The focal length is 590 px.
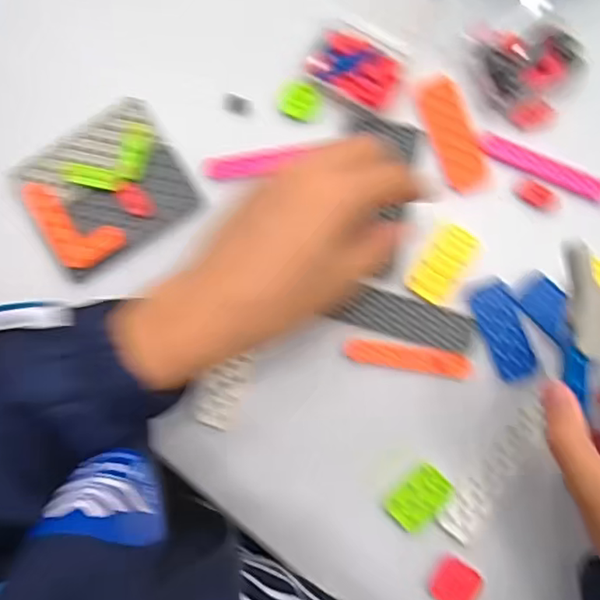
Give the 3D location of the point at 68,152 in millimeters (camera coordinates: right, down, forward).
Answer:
(-153, -97, 387)

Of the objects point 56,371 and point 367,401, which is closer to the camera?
point 56,371

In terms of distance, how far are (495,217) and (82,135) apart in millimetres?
274

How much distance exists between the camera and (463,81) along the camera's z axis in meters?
0.384

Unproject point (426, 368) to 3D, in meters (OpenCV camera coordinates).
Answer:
(0.078, 0.042, 0.362)

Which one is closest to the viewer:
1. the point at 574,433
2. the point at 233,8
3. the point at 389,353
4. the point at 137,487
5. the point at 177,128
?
the point at 137,487

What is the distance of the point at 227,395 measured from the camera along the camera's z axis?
0.365 m

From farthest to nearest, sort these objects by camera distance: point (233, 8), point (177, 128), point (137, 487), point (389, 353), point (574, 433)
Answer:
1. point (177, 128)
2. point (233, 8)
3. point (389, 353)
4. point (574, 433)
5. point (137, 487)

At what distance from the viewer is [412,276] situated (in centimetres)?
36.6

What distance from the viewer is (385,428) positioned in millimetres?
365

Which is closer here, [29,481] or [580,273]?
[29,481]

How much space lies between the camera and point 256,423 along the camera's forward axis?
367mm

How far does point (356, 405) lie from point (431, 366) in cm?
5.2

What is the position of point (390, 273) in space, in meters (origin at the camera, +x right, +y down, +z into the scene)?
(0.056, -0.016, 0.365)

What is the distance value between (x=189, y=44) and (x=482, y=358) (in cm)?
31.1

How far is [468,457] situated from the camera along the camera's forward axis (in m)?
0.353

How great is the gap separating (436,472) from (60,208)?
28.8cm

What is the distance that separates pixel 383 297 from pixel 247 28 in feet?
0.759

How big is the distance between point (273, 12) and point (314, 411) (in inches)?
11.31

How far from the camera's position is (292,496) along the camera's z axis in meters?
0.363

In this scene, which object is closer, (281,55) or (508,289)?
(508,289)

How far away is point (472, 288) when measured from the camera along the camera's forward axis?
365mm

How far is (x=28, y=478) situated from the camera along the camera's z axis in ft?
0.871
